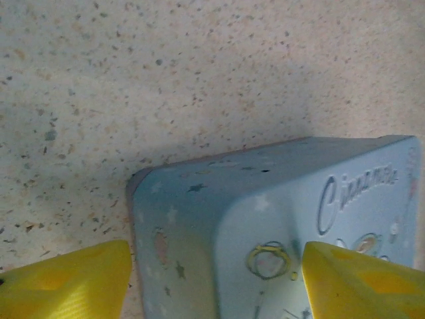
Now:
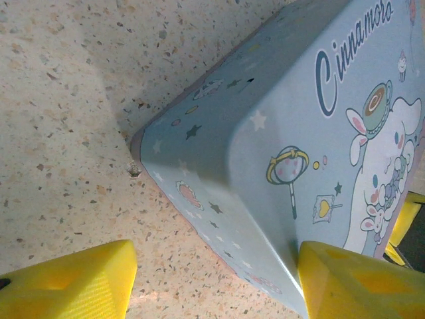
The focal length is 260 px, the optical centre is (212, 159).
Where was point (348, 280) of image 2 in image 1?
on the gripper
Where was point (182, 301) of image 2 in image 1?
out of view
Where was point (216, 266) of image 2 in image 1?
out of view
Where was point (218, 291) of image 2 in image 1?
out of view
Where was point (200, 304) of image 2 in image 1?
out of view
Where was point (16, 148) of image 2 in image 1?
out of view
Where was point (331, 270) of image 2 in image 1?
on the gripper
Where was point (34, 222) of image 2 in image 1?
out of view
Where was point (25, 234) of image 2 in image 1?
out of view
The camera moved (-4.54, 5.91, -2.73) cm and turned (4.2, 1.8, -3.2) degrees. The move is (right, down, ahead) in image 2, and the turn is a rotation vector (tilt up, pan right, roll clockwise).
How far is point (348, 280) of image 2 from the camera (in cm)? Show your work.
In image 1: it moves with the camera, so can't triangulate
Depth ≈ 6.3 cm
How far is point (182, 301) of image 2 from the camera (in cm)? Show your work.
In image 1: out of view, so can't triangulate
Depth ≈ 15.3 cm
